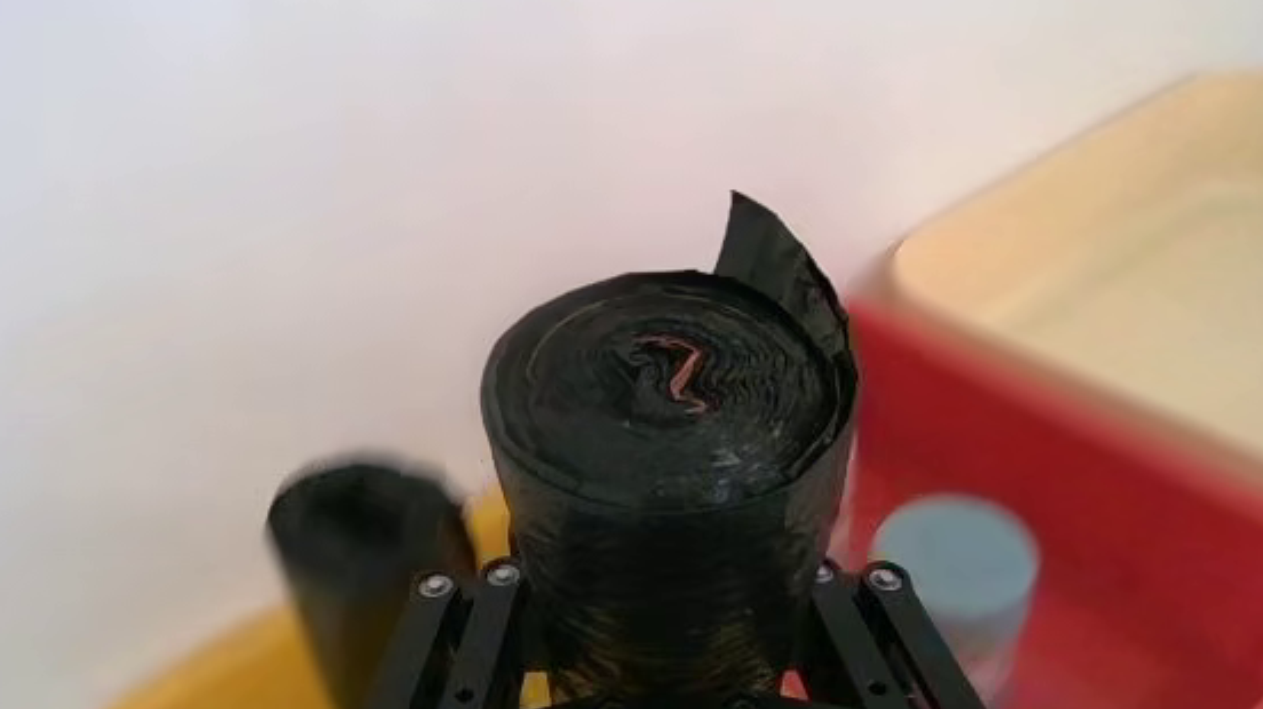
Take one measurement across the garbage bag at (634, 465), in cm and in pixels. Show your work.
True size ~ 4.7 cm
Edges: (507, 494), (853, 416)
Size in the image = sqrt((853 - 507)**2 + (494 - 416)**2) = 355 px
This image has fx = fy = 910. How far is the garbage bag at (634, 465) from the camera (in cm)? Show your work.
Depth = focal length * true size / size in the image = 910 * 4.7 / 355 = 12.0 cm
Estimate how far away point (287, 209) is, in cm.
26.4
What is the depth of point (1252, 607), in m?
0.312
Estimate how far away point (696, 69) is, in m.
0.337
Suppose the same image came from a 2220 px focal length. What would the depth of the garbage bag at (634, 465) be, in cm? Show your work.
Depth = focal length * true size / size in the image = 2220 * 4.7 / 355 = 29.4 cm
